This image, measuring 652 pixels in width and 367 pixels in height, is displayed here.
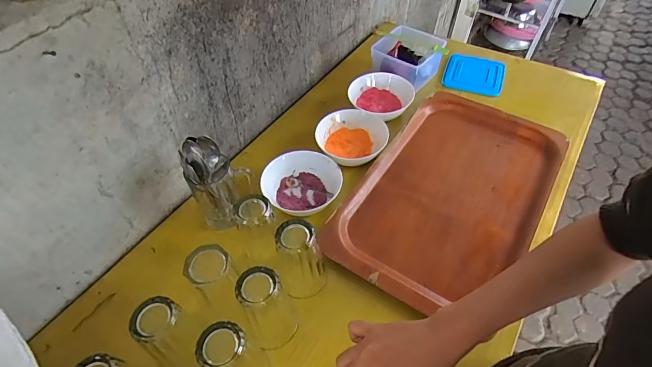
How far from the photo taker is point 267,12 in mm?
713

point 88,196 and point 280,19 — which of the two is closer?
point 88,196

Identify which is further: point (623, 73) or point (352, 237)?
point (623, 73)

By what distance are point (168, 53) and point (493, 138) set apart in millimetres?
643

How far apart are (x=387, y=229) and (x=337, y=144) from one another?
22.5cm

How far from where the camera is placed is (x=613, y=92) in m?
2.13

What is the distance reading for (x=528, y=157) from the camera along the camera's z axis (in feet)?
2.49

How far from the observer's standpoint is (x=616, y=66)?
229.2 cm

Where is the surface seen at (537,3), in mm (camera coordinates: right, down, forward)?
(1010, -858, 1805)

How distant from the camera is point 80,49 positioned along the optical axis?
0.46m

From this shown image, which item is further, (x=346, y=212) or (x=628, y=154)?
(x=628, y=154)

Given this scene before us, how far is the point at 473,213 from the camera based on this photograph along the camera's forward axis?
68.1 centimetres

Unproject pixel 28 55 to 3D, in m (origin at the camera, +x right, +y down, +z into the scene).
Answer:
(-0.324, -0.139, 0.412)

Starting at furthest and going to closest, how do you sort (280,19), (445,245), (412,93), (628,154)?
(628,154) → (412,93) → (280,19) → (445,245)

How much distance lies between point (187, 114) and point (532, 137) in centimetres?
68.4

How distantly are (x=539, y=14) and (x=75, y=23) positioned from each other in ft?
6.83

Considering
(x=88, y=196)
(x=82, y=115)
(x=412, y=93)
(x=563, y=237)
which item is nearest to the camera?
(x=563, y=237)

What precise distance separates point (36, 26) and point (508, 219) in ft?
2.38

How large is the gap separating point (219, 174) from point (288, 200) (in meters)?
0.15

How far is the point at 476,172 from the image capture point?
746mm

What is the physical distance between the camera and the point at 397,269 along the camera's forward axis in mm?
612

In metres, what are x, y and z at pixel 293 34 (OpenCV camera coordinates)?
(-0.069, -0.321, 0.814)

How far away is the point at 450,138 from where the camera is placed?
798 millimetres
